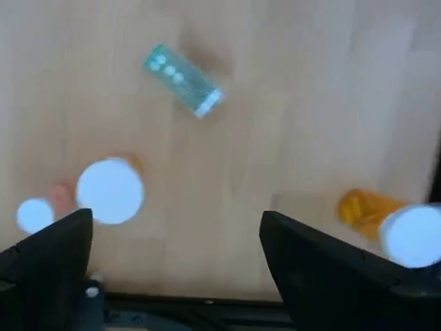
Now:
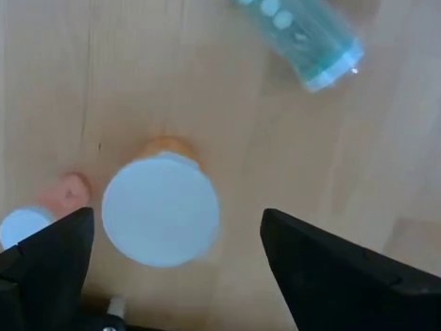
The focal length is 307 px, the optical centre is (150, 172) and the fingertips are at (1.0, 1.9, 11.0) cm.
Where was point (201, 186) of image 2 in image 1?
[130, 175]
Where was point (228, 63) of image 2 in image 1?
[151, 105]
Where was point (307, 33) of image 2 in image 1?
[191, 85]
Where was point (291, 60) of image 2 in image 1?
[184, 101]
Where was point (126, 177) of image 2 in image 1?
[88, 174]
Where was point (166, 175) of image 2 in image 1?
[110, 170]
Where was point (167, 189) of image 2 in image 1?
[111, 178]
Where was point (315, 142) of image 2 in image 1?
[211, 149]
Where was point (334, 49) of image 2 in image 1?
[205, 93]
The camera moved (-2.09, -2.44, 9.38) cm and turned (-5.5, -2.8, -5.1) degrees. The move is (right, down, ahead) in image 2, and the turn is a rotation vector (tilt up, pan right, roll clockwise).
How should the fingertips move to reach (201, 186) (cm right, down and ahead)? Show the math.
In image 1: (130, 175)
Lens distortion: small
Corrected for the turn = (130, 175) rotated by (5.5, 2.8, 5.1) degrees = (146, 144)
Shift in x = 146 - 201 = -55 px
Pixels from centre = 146 - 150 = -4 px
Depth = (focal length × move right - pixels from centre × move ahead) / shift = (307 × (-2.09) - (-4) × 9.38) / (-55) = (-641.63 - (-37.52)) / (-55) = -604.11 / (-55) = 11.0 cm
Right of the camera = (x - centre x) × depth / focal length = (201 - 150) × 11.0 / 307 = 1.8 cm
Down from the camera = (y - centre y) × depth / focal length = (186 - 172) × 11.0 / 307 = 0.5 cm
Offset = (right, down, depth) - fingertips = (1.8, 0.5, 11.0) - (1.0, 1.9, 11.0) = (0.8, -1.4, 0.0) cm
Would closing now pinch that exact spot? maybe
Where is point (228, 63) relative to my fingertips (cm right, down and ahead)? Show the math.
In image 1: (151, 105)
Lens distortion: small
Corrected for the turn = (151, 105) rotated by (5.5, 2.8, 5.1) degrees = (174, 74)
Shift in x = 174 - 228 = -54 px
Pixels from centre = 174 - 150 = 24 px
Depth = (focal length × move right - pixels from centre × move ahead) / shift = (307 × (-2.09) - 24 × 9.38) / (-54) = (-641.63 - 225.12) / (-54) = -866.75 / (-54) = 16.1 cm
Right of the camera = (x - centre x) × depth / focal length = (228 - 150) × 16.1 / 307 = 4.1 cm
Down from the camera = (y - centre y) × depth / focal length = (63 - 172) × 16.1 / 307 = -5.7 cm
Offset = (right, down, depth) - fingertips = (4.1, -5.7, 16.1) - (1.0, 1.9, 11.0) = (3.1, -7.6, 5.1) cm
Would closing now pinch that exact spot? no
